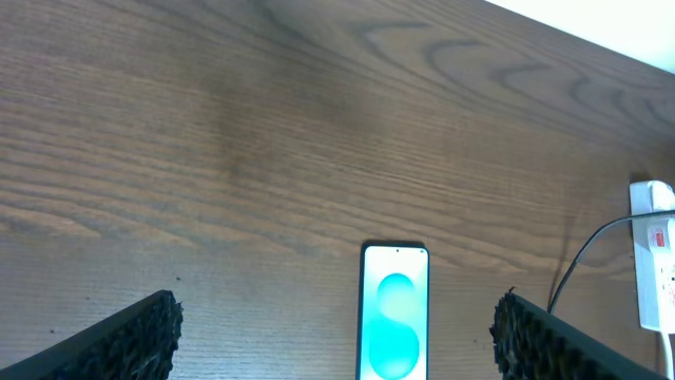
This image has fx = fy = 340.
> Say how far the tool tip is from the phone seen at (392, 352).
The gap from the gripper tips to the phone is around 27.7 cm.
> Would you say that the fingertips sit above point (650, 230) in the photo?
No.
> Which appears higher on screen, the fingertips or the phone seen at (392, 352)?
In the image, the fingertips appear higher than the phone seen at (392, 352).
